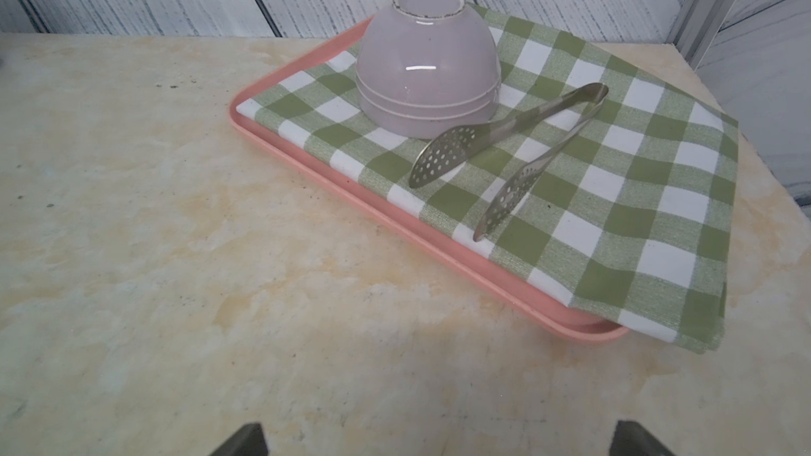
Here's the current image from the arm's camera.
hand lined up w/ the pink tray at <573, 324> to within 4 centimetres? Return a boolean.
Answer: False
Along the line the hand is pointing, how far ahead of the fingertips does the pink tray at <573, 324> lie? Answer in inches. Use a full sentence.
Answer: Along where the gripper points, the separation between its tips and the pink tray at <573, 324> is 2.8 inches.
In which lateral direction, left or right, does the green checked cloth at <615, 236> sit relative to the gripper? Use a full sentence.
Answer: To reach the green checked cloth at <615, 236>, the hand has to go right.
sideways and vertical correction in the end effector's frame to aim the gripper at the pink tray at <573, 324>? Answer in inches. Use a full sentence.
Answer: It's 2.4 inches right and 1.2 inches down in the gripper's frame.
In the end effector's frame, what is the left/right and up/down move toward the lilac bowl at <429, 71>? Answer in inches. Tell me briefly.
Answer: Go 0.4 inches left and 2.7 inches up.
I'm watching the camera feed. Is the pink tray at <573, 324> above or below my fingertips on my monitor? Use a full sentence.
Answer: The pink tray at <573, 324> appears above the fingertips in the image.
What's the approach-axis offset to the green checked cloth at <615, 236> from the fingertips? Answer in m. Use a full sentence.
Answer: Depth-wise, along the approach, the green checked cloth at <615, 236> lies in front of the fingers by 0.109 metres.
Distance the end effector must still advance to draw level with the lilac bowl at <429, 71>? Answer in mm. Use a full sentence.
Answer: The axial distance from the jaws to the lilac bowl at <429, 71> is 160 millimetres.
